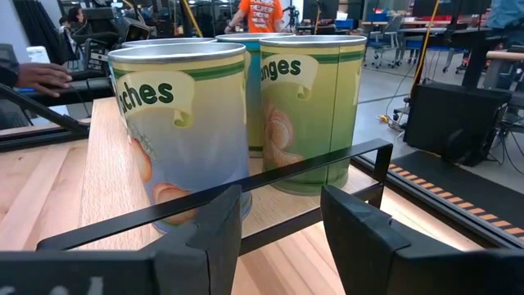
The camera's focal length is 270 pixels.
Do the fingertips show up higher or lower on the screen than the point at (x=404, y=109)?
The fingertips are lower in the image.
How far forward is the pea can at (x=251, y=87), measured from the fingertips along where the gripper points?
About 0.097 m along the axis.
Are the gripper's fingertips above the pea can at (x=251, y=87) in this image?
No.
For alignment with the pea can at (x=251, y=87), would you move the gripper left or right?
My answer: left.
